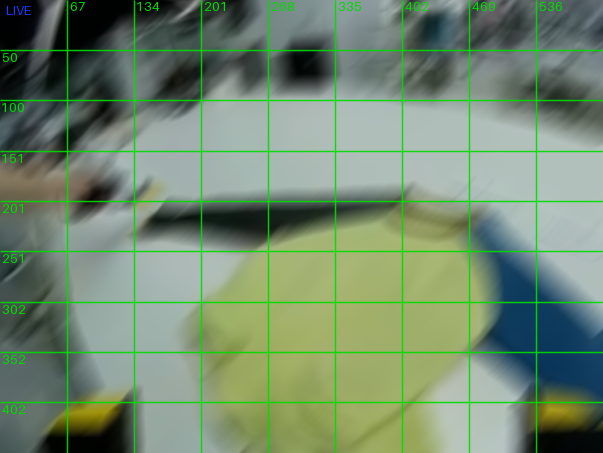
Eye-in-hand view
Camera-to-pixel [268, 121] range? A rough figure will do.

Around 103 cm.

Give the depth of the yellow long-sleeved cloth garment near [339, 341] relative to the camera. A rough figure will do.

Around 32 cm.

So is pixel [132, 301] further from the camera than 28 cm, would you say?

Yes.

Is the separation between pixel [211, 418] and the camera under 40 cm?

Yes.

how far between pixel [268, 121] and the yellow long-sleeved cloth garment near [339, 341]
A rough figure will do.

Around 85 cm.

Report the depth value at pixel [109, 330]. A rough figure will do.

Around 39 cm.

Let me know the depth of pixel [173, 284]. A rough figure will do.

Around 45 cm.

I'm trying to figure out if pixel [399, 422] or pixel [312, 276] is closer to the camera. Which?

Pixel [399, 422].

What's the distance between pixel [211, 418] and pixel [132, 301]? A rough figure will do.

Around 24 cm.

